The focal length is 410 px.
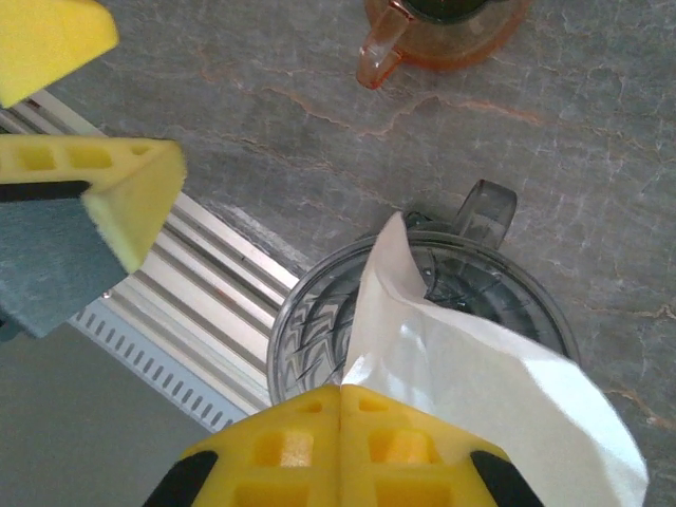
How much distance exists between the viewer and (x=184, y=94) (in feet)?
1.038

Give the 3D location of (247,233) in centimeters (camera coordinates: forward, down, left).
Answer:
(32.7, -1.3, 7.5)

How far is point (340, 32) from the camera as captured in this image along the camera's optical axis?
11.31 inches

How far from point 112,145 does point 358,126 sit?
0.204 meters

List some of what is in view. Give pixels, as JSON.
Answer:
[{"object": "white paper coffee filter", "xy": [475, 370]}, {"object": "clear ribbed dripper", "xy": [312, 327]}]

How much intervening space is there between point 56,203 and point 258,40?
0.246 m

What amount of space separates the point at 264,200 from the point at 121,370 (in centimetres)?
20.9

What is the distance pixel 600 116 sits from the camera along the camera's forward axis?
10.49 inches

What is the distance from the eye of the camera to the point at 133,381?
37.1cm

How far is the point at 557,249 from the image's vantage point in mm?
286

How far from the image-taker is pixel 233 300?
337 mm

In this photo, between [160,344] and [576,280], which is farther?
[160,344]

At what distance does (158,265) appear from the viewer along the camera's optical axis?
1.135 ft

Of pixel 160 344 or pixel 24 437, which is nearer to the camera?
pixel 160 344

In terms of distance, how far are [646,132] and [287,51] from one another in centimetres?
24.7

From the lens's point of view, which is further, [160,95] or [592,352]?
[160,95]

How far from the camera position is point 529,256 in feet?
0.952

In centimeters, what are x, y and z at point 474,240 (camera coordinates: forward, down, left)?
(13.4, -0.3, -4.3)
